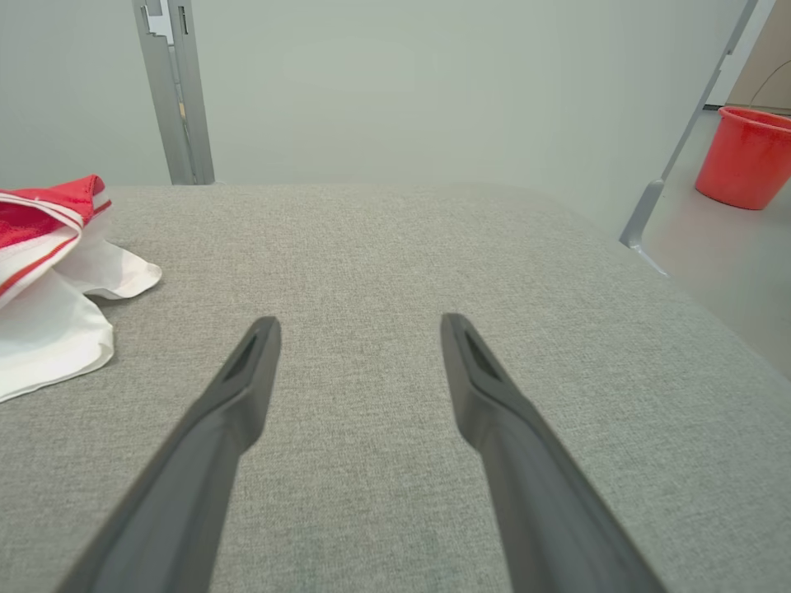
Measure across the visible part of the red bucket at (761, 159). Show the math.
True span ≈ 33.6 cm
Edges: (745, 209), (777, 115)
Apparent span = √((777 − 745)² + (209 − 115)²) = 99 px
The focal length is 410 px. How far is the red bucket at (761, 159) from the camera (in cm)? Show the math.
Depth = focal length × true span ÷ apparent span = 410 × 33.6 ÷ 99 = 139.2 cm
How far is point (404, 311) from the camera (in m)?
0.259
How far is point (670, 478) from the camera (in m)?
0.189
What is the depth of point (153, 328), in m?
0.230
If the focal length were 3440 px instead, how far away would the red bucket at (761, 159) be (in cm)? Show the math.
Depth = focal length × true span ÷ apparent span = 3440 × 33.6 ÷ 99 = 1167.5 cm
